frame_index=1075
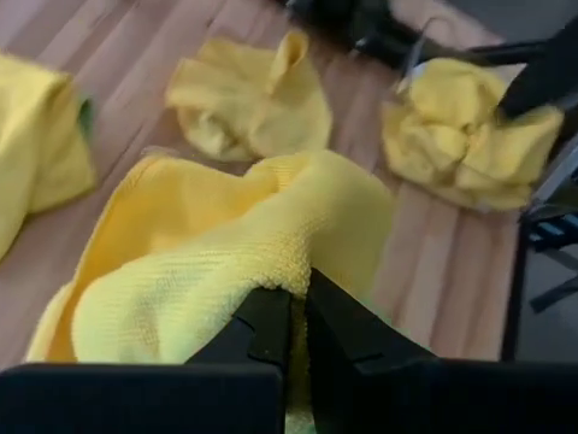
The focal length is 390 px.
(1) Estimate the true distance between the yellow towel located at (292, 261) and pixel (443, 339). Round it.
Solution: 43 cm
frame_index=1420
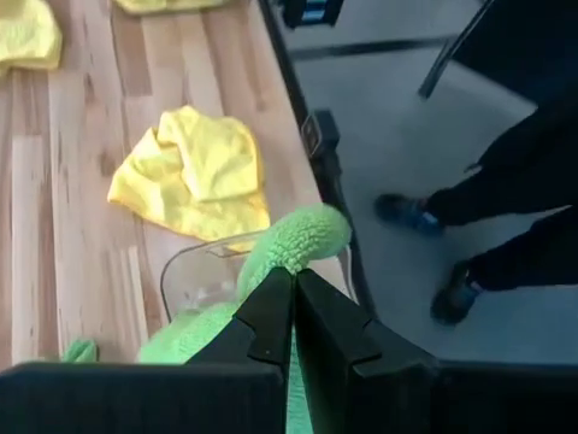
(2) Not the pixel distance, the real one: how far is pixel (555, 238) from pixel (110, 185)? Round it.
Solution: 106 cm
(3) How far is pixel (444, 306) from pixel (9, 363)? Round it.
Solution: 136 cm
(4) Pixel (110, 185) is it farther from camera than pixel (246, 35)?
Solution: Nope
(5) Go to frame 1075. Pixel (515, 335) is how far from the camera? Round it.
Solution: 50 cm
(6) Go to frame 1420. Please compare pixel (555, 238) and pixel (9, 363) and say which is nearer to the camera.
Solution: Pixel (9, 363)
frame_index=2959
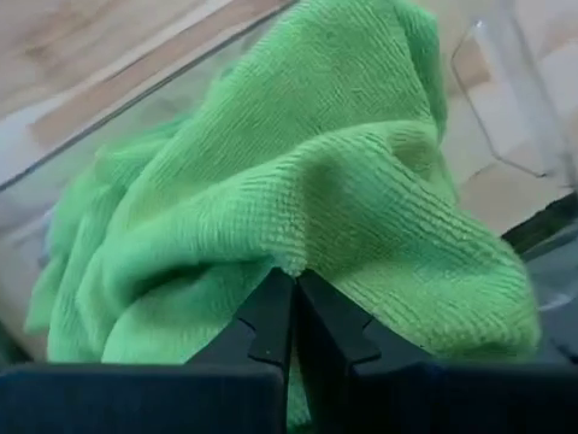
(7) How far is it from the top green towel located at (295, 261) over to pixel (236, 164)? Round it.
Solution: 4 cm
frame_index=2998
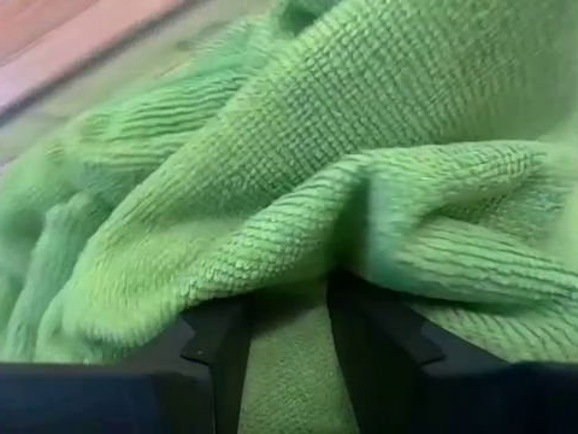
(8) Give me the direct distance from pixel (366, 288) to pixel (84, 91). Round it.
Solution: 12 cm
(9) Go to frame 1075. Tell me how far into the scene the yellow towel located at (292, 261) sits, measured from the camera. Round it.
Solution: 9 cm
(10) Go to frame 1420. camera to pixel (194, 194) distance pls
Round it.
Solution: 45 cm
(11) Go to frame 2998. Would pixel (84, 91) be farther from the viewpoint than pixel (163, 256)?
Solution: Yep
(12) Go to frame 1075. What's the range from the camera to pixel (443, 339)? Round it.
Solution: 47 cm
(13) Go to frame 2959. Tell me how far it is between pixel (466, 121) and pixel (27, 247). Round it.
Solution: 30 cm
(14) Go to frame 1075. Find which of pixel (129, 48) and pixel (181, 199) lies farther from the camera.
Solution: Pixel (129, 48)
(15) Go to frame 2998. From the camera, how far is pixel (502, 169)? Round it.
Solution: 9 cm
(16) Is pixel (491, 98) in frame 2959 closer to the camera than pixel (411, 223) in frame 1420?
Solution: Yep
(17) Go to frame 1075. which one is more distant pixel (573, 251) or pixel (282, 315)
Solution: Pixel (573, 251)
